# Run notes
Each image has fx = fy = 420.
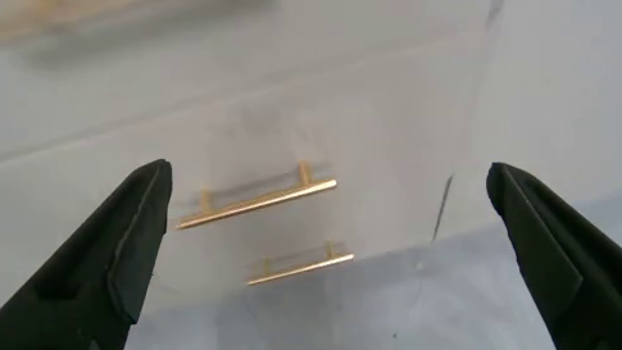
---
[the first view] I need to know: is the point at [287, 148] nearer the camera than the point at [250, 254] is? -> yes
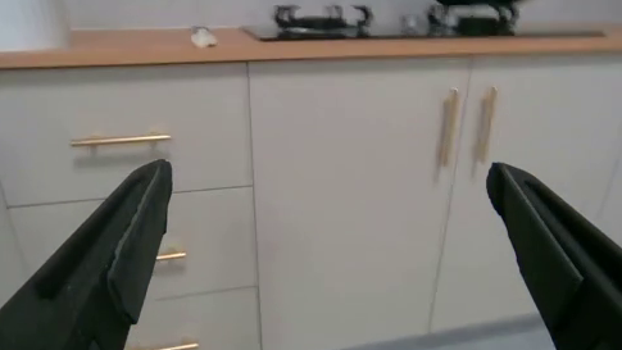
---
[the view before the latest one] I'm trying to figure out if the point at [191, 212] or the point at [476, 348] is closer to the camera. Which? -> The nearer to the camera, of the point at [191, 212] and the point at [476, 348], is the point at [191, 212].
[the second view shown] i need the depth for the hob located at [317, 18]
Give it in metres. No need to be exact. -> Along the camera's viewing axis, the hob located at [317, 18] is 1.01 m out.
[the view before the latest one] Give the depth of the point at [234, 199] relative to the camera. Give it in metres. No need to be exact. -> The range from the camera to the point at [234, 199] is 0.46 m.
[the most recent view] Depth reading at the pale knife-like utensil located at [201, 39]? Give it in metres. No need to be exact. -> The camera sees the pale knife-like utensil located at [201, 39] at a depth of 0.72 m.
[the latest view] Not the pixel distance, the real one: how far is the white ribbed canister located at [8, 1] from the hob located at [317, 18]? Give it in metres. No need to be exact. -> Taking depth into account, the white ribbed canister located at [8, 1] and the hob located at [317, 18] are 0.63 m apart.
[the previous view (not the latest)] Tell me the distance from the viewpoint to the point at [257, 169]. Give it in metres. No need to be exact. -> The point at [257, 169] appears at a camera distance of 0.43 m.
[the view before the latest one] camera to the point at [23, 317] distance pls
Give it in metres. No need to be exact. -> The photo places the point at [23, 317] at a depth of 0.07 m.
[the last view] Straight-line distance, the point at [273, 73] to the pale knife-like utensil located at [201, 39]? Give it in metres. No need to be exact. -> The actual distance between the point at [273, 73] and the pale knife-like utensil located at [201, 39] is close to 0.14 m.
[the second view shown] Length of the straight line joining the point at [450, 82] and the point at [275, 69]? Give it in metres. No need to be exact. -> The estimated distance from the point at [275, 69] to the point at [450, 82] is 0.35 m.
